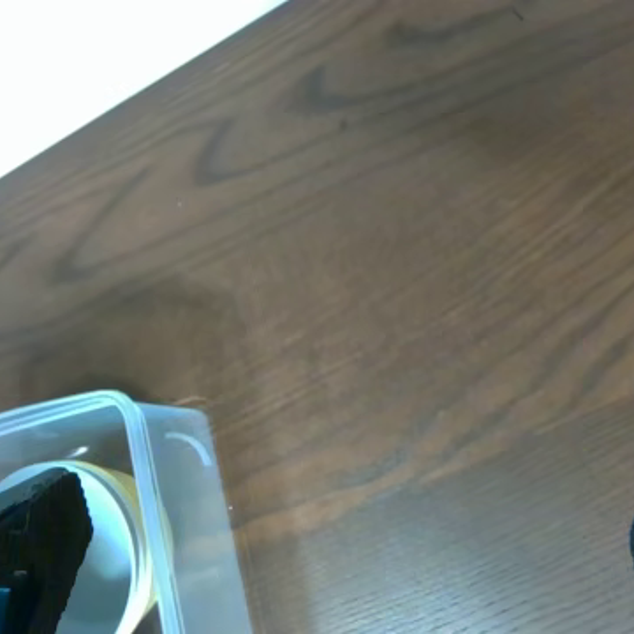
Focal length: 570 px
L/R of the container at (148, 441) w.r.t. gripper - Left.
fingers to the container at (148, 441) forward along the approach axis - 16.5cm.
